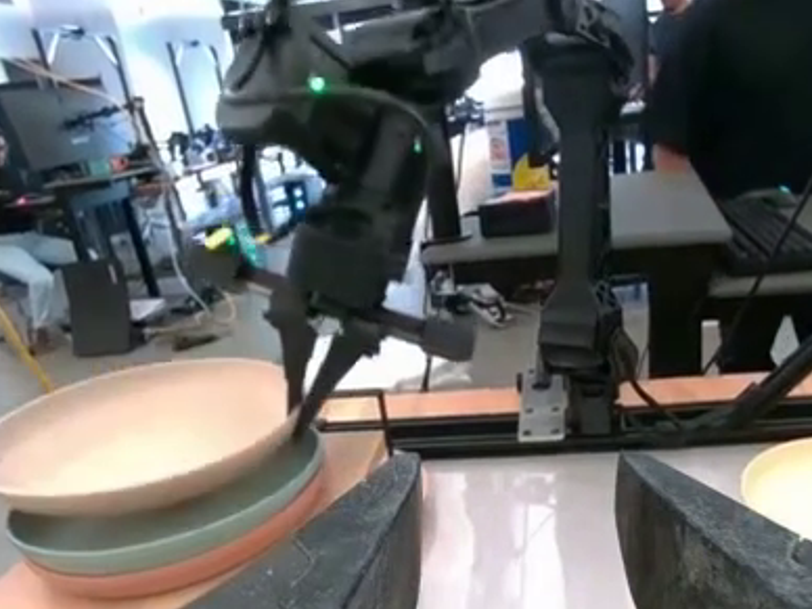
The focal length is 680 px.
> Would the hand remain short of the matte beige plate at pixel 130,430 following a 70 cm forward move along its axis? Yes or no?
No.
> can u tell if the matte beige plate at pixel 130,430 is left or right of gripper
left
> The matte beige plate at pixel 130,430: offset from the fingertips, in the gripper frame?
24.4 cm to the left; 14.1 cm down; 33.5 cm forward.
